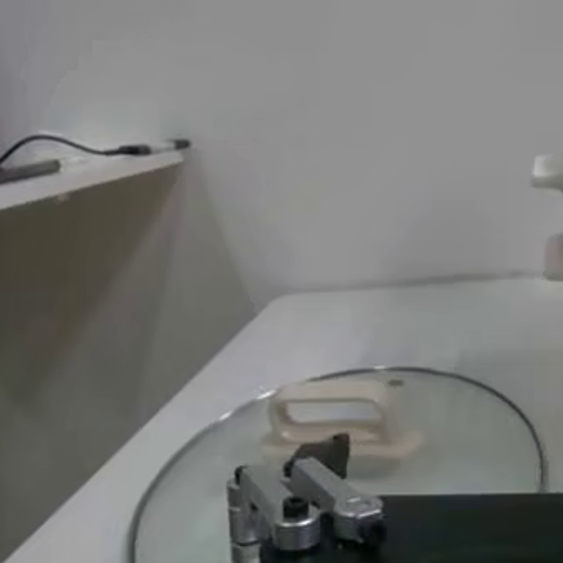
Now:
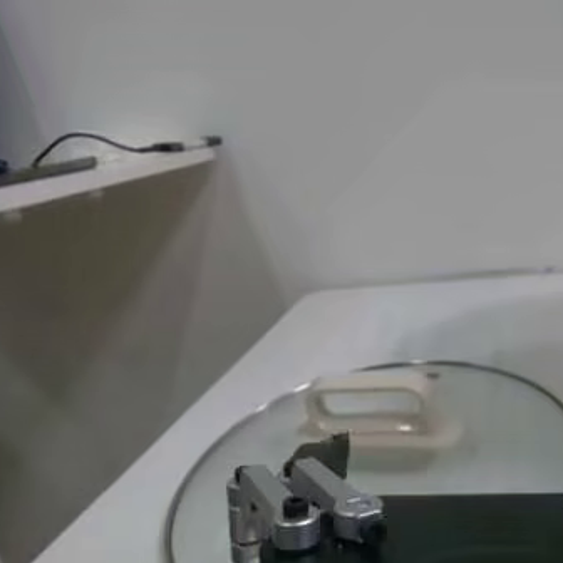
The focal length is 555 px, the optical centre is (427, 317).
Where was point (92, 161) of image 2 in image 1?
[56, 164]
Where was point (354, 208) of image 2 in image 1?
[323, 213]
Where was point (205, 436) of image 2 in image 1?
[171, 443]
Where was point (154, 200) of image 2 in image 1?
[122, 202]
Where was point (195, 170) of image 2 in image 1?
[162, 172]
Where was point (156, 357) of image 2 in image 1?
[124, 359]
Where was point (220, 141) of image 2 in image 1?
[188, 144]
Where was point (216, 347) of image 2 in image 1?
[186, 349]
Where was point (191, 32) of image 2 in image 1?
[159, 34]
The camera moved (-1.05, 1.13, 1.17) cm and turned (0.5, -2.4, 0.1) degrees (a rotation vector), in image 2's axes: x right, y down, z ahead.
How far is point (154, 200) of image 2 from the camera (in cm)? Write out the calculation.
Match in image 1: (122, 202)
Lens distortion: small
Corrected for the turn = (122, 202) rotated by (-0.5, 2.4, -0.1) degrees = (152, 210)
Parallax in y = 210 - 200 = 10 px
Pixels from centre = 210 - 317 = -107 px
Depth = (focal length * move down - pixels from centre * move ahead) / parallax = (555 * 1.13 - (-107) * 1.17) / 10 = (627.15 - (-125.19)) / 10 = 752.34 / 10 = 75.2 cm
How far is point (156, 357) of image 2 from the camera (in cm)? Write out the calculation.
Match in image 1: (124, 359)
Lens distortion: small
Corrected for the turn = (124, 359) rotated by (-0.5, 2.4, -0.1) degrees = (153, 363)
Parallax in y = 363 - 357 = 6 px, too small to triangulate
Estimated depth ≈ 85.4 cm
